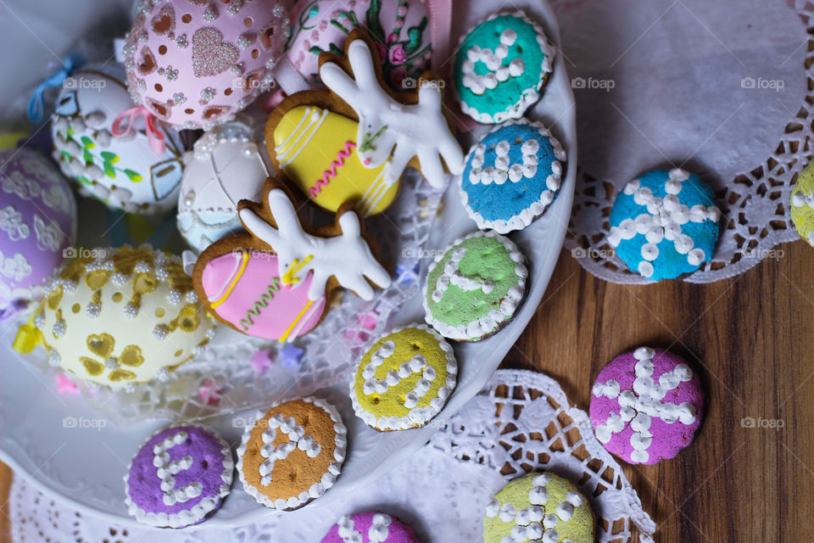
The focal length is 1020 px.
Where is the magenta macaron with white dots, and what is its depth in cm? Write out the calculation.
Pixel: (646, 405)
Edges: (617, 456), (676, 355)
Apparent span = √((676 − 617)² + (456 − 355)²) = 117 px
Real span ≈ 4.3 cm
Depth = focal length × real span / apparent span = 1020 × 4.3 / 117 = 37.5 cm
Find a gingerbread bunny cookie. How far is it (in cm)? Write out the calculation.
Pixel: (284, 269)
Edges: (196, 289), (370, 249)
Apparent span = √((370 − 196)² + (289 − 249)²) = 179 px
Real span ≈ 7.0 cm
Depth = focal length × real span / apparent span = 1020 × 7.0 / 179 = 39.9 cm
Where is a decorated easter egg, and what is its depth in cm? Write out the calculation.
Pixel: (122, 316)
Edges: (34, 320), (205, 313)
Apparent span = √((205 − 34)² + (320 − 313)²) = 171 px
Real span ≈ 6.8 cm
Depth = focal length × real span / apparent span = 1020 × 6.8 / 171 = 40.6 cm
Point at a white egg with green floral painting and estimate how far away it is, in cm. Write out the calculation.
Pixel: (108, 152)
Edges: (66, 81), (163, 209)
Apparent span = √((163 − 66)² + (209 − 81)²) = 161 px
Real span ≈ 6.6 cm
Depth = focal length × real span / apparent span = 1020 × 6.6 / 161 = 41.8 cm
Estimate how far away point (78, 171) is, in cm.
42.0
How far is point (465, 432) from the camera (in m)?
0.405
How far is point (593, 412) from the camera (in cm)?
38.6
